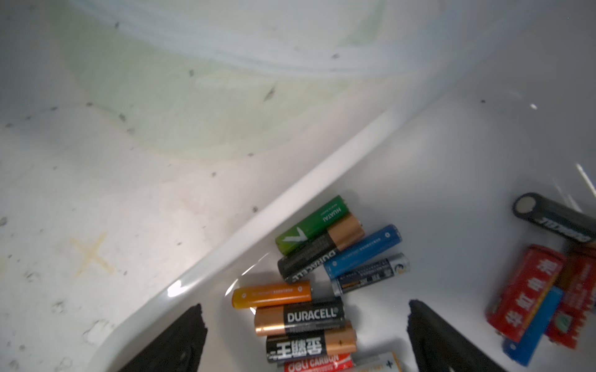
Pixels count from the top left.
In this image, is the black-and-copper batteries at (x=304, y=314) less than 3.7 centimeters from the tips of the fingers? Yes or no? Yes
